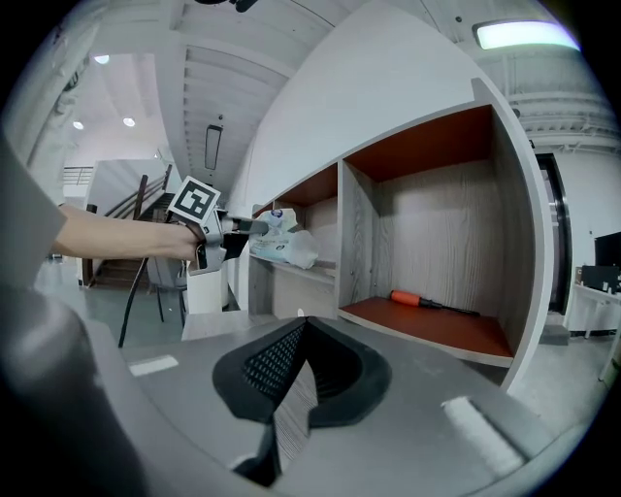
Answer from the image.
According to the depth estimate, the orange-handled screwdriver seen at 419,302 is 0.22 meters from the camera.
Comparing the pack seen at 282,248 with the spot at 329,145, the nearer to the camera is the pack seen at 282,248.
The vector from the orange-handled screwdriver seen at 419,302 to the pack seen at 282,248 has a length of 0.27 meters.
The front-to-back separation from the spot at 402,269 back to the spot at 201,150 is 1.81 meters.
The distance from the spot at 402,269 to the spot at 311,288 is 0.32 meters.
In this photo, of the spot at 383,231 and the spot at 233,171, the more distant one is the spot at 233,171.
